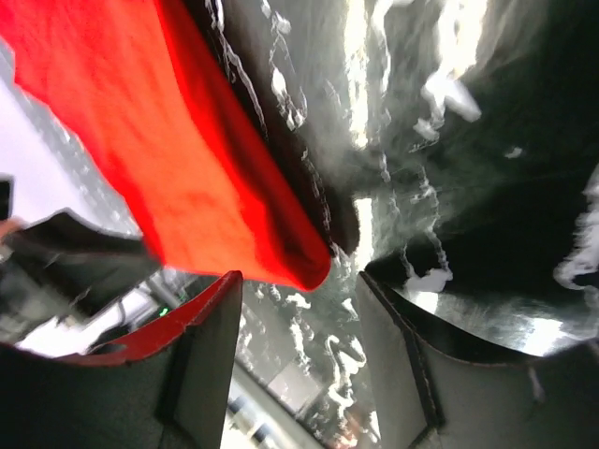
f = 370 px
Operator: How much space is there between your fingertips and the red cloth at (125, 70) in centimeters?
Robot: 12.4 cm.
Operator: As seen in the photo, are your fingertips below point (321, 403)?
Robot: No.
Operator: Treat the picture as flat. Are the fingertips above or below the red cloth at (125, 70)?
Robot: Below.
